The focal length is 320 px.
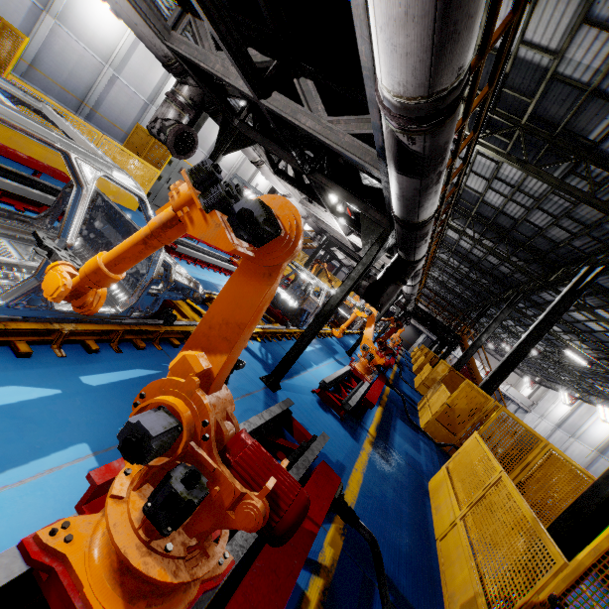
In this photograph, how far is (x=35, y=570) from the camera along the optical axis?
1.48m

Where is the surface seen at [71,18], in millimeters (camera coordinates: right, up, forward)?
(-14323, 17622, 19191)

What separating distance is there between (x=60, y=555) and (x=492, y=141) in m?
13.8

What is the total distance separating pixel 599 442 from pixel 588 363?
47.7 feet

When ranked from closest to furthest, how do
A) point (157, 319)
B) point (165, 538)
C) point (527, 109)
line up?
point (165, 538) → point (157, 319) → point (527, 109)

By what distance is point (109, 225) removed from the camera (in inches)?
158

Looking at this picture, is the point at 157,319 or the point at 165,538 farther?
the point at 157,319

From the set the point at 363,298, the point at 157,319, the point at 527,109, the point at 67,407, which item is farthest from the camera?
the point at 527,109

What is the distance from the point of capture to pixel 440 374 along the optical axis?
17.9 meters

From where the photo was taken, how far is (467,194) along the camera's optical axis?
1517 centimetres

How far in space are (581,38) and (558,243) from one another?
364 inches

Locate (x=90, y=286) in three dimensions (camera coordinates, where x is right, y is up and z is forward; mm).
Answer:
(-1245, 108, 1841)

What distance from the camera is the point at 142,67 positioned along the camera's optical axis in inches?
932

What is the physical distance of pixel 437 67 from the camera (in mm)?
1501

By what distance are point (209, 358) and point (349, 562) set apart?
3012 millimetres

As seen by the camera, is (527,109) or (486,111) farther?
(527,109)

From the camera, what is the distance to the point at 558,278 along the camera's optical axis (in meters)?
14.0

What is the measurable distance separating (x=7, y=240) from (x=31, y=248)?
22 centimetres

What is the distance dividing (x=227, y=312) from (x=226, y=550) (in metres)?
1.50

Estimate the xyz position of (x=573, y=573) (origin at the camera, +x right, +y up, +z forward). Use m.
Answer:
(2.34, -2.34, 2.81)

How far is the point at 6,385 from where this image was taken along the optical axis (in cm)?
249

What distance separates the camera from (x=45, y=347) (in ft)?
10.0

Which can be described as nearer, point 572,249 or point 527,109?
point 527,109
